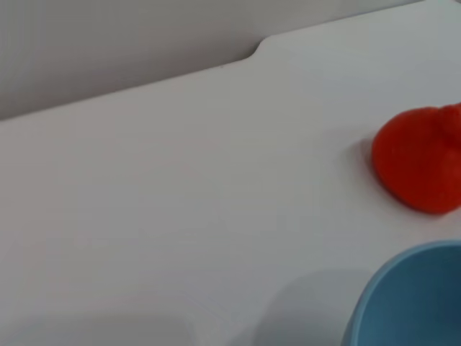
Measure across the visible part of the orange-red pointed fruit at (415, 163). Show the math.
True size ≈ 7.8 cm
Opposite edges: (415, 109), (415, 210)
Size in the image = 210 − 109 = 101 px
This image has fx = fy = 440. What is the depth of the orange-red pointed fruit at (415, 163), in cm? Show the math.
Distance = focal length × true size / size in the image = 440 × 7.8 / 101 = 34.0 cm
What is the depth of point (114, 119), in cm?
34.0
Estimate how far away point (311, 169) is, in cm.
35.0
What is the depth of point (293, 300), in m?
0.269
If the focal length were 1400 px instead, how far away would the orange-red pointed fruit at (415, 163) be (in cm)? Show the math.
Distance = focal length × true size / size in the image = 1400 × 7.8 / 101 = 108.1 cm
